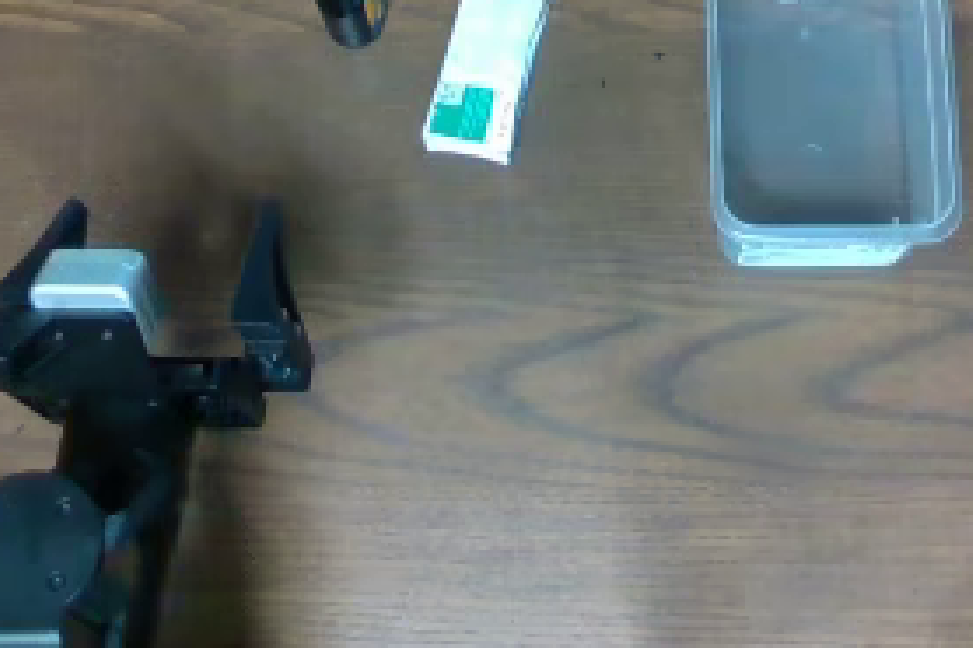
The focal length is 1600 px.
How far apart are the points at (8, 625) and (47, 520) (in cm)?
3.9
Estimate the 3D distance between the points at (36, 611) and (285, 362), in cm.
16.3
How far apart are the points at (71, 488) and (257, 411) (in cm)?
13.6
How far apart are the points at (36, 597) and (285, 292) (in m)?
0.200
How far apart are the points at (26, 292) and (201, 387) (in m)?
0.097
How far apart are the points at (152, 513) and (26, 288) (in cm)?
11.8
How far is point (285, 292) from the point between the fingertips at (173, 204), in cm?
6.9
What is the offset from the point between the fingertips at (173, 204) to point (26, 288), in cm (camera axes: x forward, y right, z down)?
-4.6, -5.4, 3.5
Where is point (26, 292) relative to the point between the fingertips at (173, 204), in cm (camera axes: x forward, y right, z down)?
-4.7, -5.4, 3.7
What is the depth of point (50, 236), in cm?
73.8
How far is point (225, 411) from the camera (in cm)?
71.8
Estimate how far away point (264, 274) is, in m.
0.716
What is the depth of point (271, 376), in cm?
73.5
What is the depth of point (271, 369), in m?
0.725
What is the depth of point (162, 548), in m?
0.680
